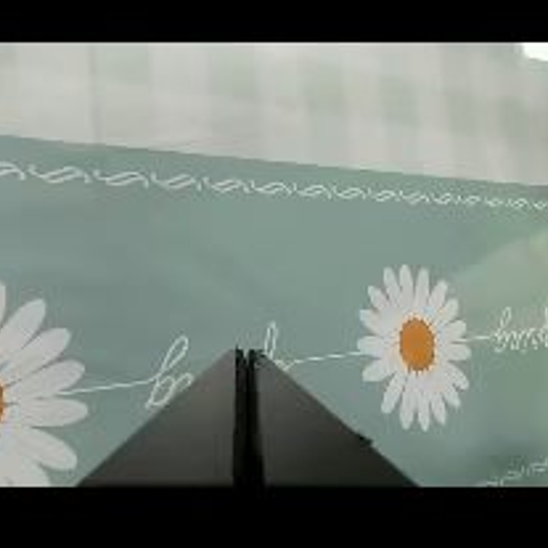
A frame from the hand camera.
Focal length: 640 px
Could you work out the distance between the surface at column 162, row 239 and the surface at column 403, row 112 in cm?
24.8
If I'm looking through this camera, how far away is the surface at column 133, row 239 in cm?
35.7
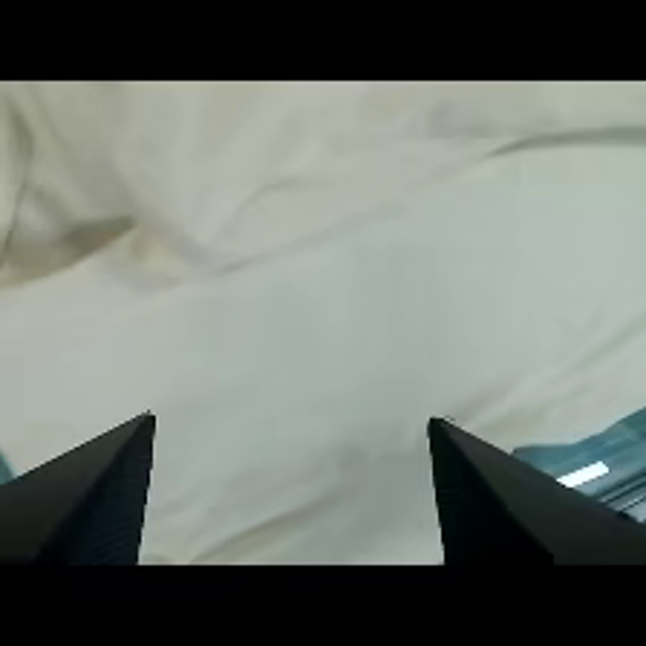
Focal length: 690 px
Could you work out the distance between the surface at column 347, row 281 and the surface at column 125, row 312 in cm?
8.9
If I'm looking through this camera, how far away is the surface at column 165, row 361 in cm?
24.7
